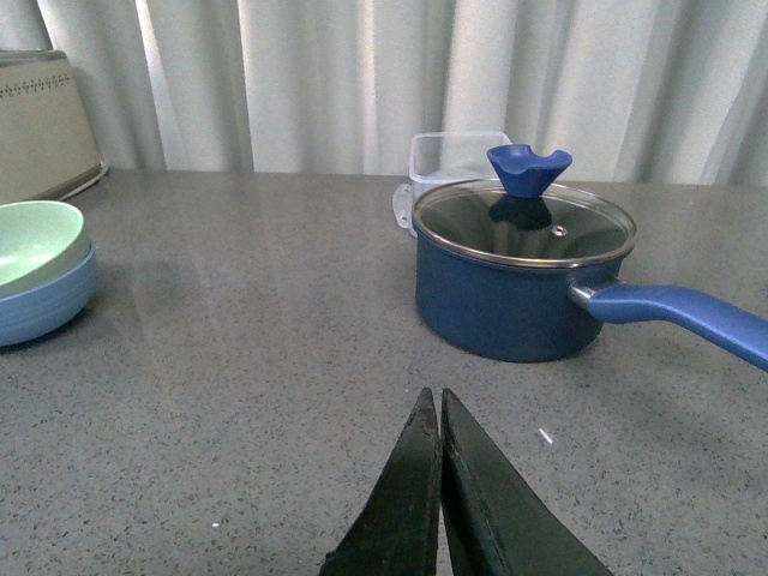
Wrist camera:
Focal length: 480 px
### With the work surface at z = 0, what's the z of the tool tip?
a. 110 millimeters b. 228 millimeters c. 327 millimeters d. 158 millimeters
d.

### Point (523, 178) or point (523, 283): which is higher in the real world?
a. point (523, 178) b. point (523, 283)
a.

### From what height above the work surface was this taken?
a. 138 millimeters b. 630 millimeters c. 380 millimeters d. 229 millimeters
d.

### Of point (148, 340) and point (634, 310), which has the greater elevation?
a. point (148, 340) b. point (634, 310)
b.

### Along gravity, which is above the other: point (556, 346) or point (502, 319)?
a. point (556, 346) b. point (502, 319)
b.

